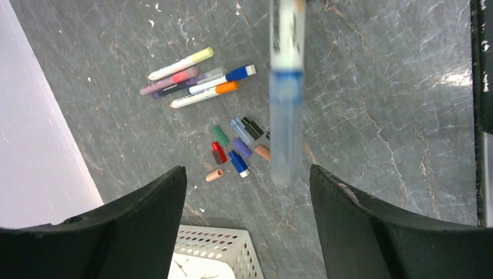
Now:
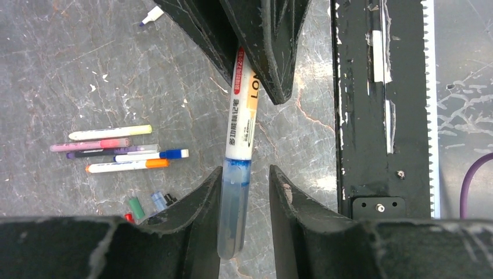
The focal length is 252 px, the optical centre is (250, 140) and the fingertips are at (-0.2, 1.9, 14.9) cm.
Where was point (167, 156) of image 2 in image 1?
[233, 78]
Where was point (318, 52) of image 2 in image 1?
out of view
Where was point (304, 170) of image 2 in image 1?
[412, 59]
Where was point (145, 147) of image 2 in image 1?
[211, 73]
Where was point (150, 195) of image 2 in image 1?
[228, 121]
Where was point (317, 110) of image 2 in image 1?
out of view
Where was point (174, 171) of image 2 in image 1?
[246, 93]
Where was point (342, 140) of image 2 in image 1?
out of view
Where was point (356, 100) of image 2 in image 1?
out of view
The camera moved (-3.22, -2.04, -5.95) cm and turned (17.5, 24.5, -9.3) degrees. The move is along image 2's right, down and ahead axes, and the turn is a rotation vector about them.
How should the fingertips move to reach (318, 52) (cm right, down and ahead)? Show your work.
Same point in image 1: out of view, so can't triangulate
Estimated depth ≈ 34.5 cm
Right of the camera ≈ 9.4 cm
Down from the camera ≈ -12.2 cm
From the fingertips = (right, down, depth) − fingertips = (9.4, -12.2, 34.5) − (-0.2, 1.9, 14.9) = (9.6, -14.1, 19.6) cm
Between the fingers? no
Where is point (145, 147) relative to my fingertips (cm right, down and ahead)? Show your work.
Same point in image 1: (211, 73)
Lens distortion: small
Without the rotation = (211, 73) rotated by (-17.5, -24.5, 9.3) degrees = (96, 132)
Disparity in x = 96 − 145 = -49 px
Pixels from centre = 96 − 250 = -154 px
Depth = (focal length × move right − pixels from centre × move ahead) ÷ disparity = (252 × (-3.22) − (-154) × (-5.95)) ÷ (-49) = (-811.44 − 916.3) ÷ (-49) = -1727.74 ÷ (-49) = 35.3 cm
Right of the camera ≈ -14.8 cm
Down from the camera ≈ 1.1 cm
From the fingertips = (right, down, depth) − fingertips = (-14.8, 1.1, 35.3) − (-0.2, 1.9, 14.9) = (-14.6, -0.8, 20.4) cm
Between the fingers? no
